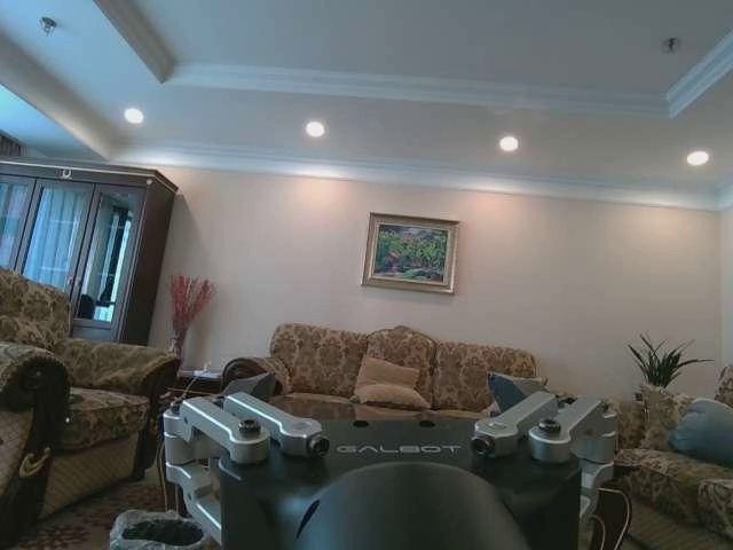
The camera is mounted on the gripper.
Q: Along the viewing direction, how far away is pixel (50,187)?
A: It's about 3795 millimetres away.
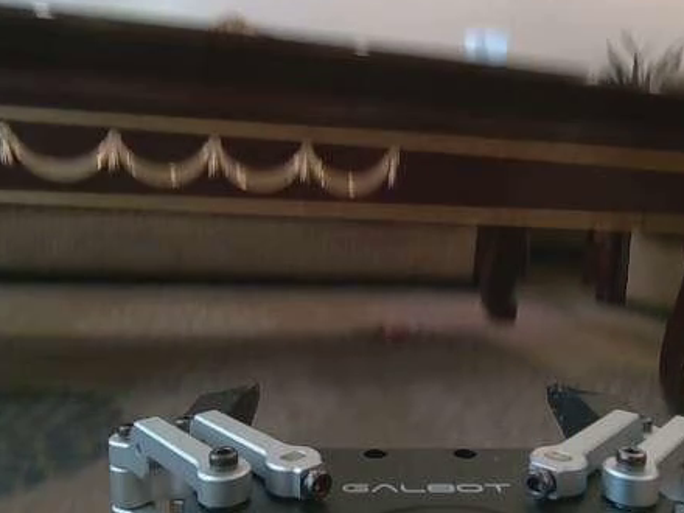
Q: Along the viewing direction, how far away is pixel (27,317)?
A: It's about 1468 millimetres away.
